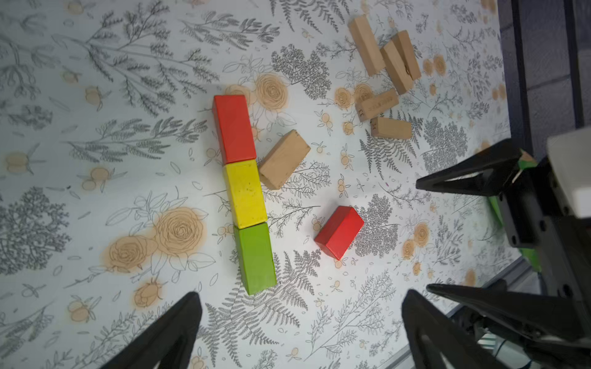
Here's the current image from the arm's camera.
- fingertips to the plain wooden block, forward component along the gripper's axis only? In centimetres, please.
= 14.4
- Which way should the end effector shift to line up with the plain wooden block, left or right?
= left
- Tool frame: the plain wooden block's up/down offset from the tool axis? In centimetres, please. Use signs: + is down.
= -1.0
